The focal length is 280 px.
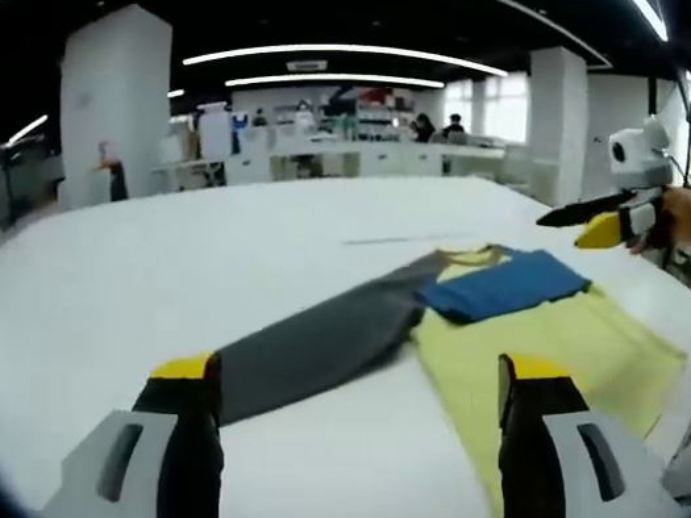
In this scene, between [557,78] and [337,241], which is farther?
[557,78]

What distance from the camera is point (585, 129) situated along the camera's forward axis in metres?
2.703

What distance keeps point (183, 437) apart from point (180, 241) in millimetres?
593

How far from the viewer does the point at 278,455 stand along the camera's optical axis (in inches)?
6.89

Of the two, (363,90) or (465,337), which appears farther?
(363,90)

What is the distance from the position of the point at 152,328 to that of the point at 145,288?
117 millimetres

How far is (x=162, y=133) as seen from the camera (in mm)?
2467

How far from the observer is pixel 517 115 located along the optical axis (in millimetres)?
3784

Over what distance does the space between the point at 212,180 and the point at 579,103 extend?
4985 mm

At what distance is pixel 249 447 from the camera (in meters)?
0.178

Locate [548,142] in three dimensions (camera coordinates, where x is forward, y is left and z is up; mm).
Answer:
(3110, -3040, 1705)

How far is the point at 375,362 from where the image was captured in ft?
0.876

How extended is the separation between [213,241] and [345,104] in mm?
5491

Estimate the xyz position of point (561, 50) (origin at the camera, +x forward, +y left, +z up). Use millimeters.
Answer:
(2190, -3062, 2920)

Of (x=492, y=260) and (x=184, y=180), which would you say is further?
(x=184, y=180)

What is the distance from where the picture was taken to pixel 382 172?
241.5 cm

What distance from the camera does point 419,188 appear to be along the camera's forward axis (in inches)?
36.40

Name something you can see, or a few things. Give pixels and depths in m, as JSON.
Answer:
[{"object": "white table", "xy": [121, 285], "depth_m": 0.385}, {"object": "dark grey sleeve", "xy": [321, 345], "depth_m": 0.286}, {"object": "blue sleeve", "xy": [504, 282], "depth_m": 0.360}, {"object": "thin pale strip", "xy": [386, 241], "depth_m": 0.522}]
